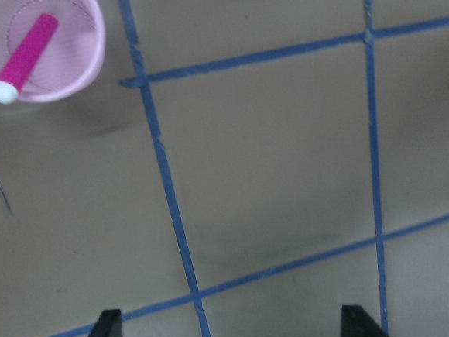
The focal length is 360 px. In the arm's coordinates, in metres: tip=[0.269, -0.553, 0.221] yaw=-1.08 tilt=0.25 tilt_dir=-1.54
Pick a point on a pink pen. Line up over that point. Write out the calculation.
Pink pen: at (12, 77)
Going straight down, the gripper lands at: (166, 195)
Offset right in the image ~ -0.106 m
Offset up in the image ~ 0.111 m
Image right, in the arm's axes = (cos(yaw), sin(yaw)) = (cos(-1.08), sin(-1.08)) = (0.471, -0.882)
Image up, in the arm's axes = (-sin(yaw), cos(yaw)) = (0.882, 0.471)
Move = offset right * image right + offset up * image up = -0.106 * (0.471, -0.882) + 0.111 * (0.882, 0.471) = (0.048, 0.146) m
New position = tip + move = (0.269, -0.553) + (0.048, 0.146) = (0.317, -0.407) m
Length of the move = sqrt(0.048**2 + 0.146**2) = 0.154 m
Lined up to begin with (within 0.02 m)? 0.154 >= 0.02, so no
